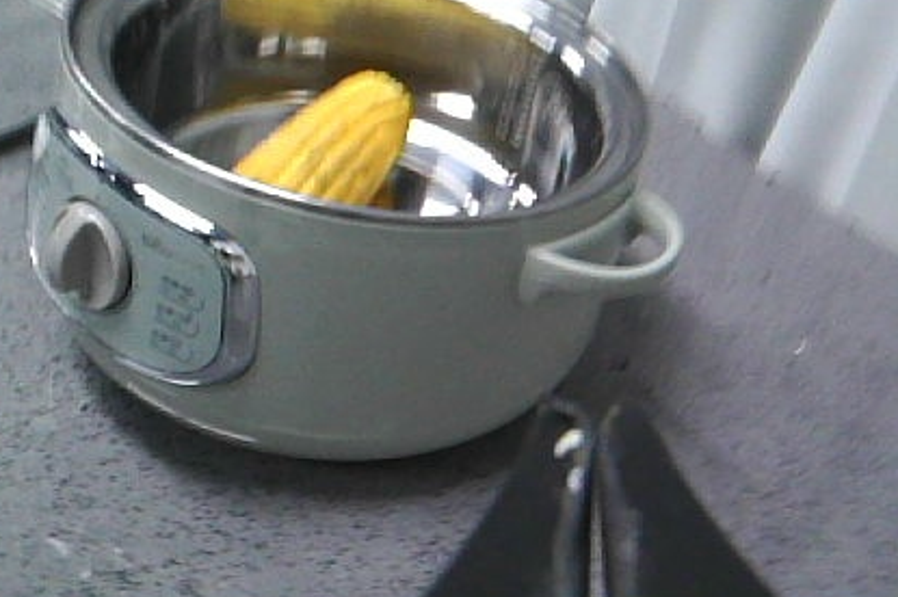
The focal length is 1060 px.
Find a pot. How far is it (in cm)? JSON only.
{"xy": [399, 319], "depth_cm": 37.3}
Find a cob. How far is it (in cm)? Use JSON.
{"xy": [334, 139], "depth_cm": 45.2}
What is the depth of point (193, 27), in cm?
47.1
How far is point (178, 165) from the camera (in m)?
0.35
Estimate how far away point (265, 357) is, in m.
0.37
